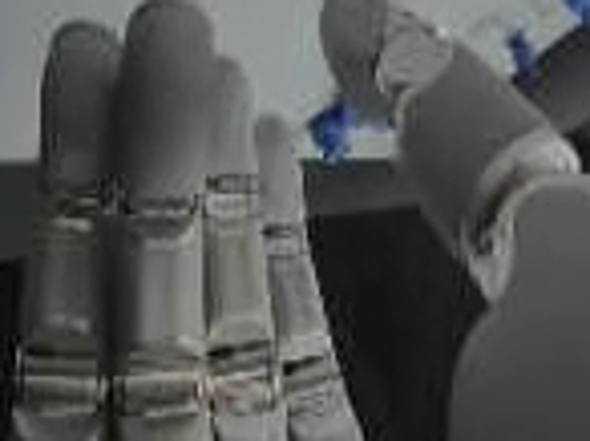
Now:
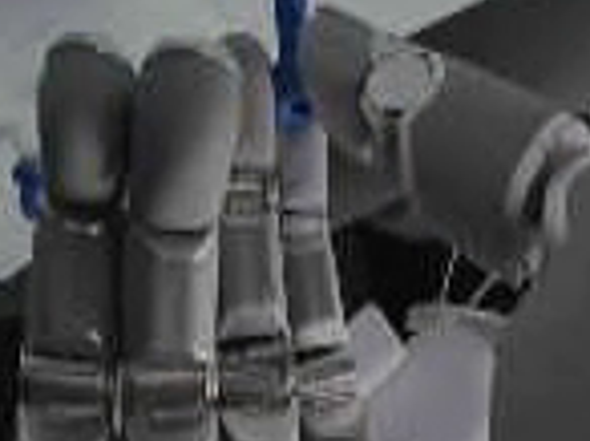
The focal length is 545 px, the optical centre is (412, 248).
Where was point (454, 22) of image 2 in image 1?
out of view
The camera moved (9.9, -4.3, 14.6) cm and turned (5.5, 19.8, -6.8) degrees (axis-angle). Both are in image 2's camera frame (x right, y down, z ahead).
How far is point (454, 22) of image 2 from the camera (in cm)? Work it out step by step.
Same point in image 1: out of view, so can't triangulate
Depth by eye ≈ 26.9 cm
